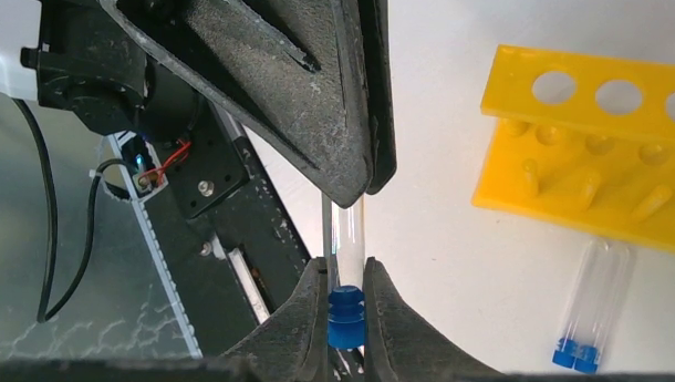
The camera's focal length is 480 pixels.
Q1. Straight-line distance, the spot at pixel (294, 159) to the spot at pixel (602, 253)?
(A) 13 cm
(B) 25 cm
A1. (B) 25 cm

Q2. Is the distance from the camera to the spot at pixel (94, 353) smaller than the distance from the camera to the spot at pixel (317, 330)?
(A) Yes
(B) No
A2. (B) No

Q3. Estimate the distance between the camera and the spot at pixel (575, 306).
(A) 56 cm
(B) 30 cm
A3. (B) 30 cm

